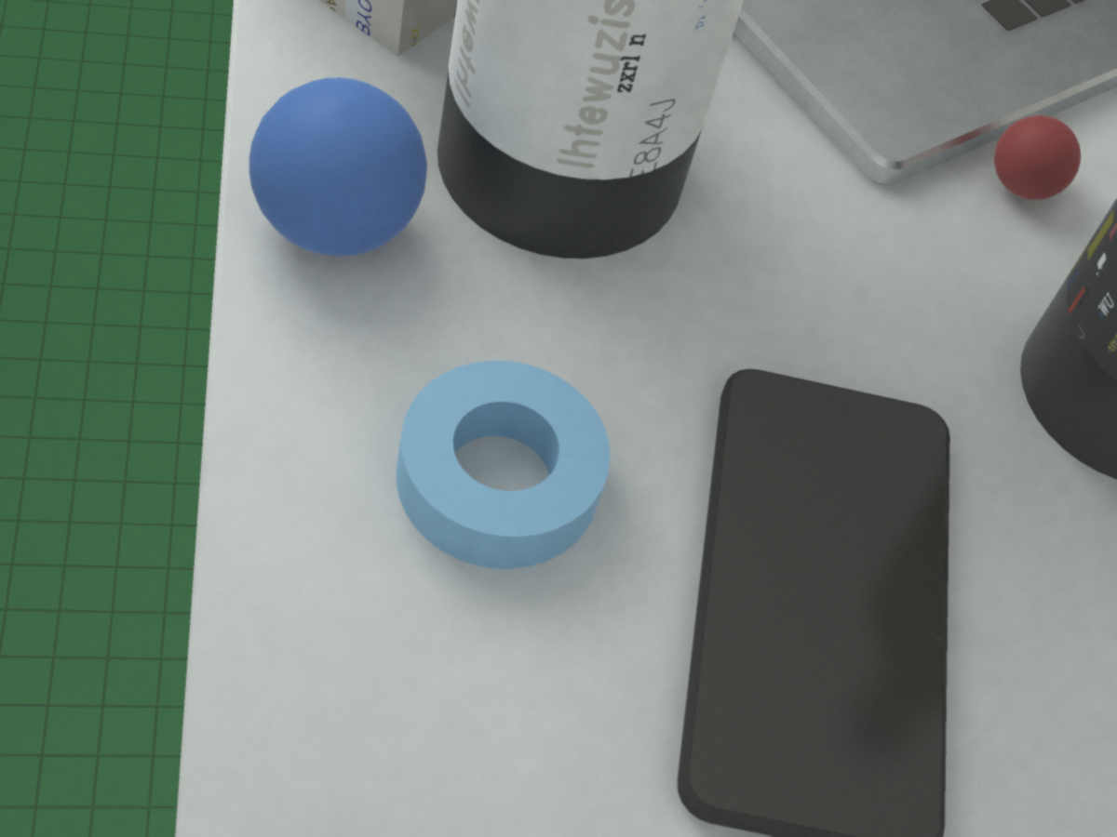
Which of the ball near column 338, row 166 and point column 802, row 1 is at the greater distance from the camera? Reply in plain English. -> Of the ball near column 338, row 166 and point column 802, row 1, the one farther from the camera is point column 802, row 1.
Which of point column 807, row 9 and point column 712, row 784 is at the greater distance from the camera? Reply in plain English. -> Of point column 807, row 9 and point column 712, row 784, the one farther from the camera is point column 807, row 9.
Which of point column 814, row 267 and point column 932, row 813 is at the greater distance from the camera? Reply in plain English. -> Of point column 814, row 267 and point column 932, row 813, the one farther from the camera is point column 814, row 267.
